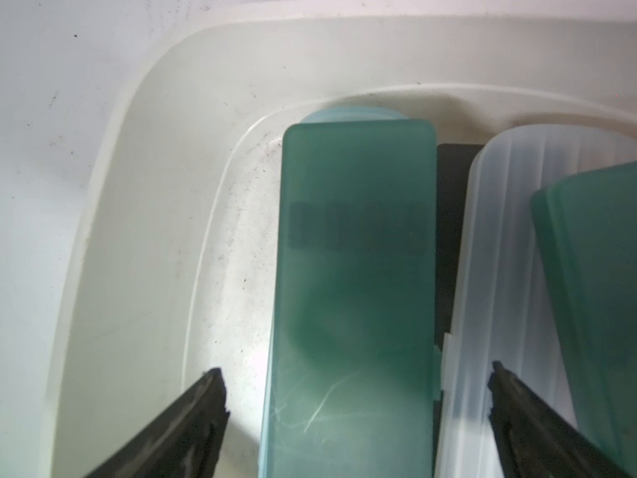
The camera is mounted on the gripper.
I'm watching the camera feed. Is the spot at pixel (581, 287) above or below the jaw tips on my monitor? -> Above.
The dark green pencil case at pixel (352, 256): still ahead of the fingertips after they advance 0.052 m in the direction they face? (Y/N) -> N.
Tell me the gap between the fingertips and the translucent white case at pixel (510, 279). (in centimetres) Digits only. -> 8.5
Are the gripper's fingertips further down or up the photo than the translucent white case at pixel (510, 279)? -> Down.
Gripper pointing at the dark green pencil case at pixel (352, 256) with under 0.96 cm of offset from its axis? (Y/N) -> N.
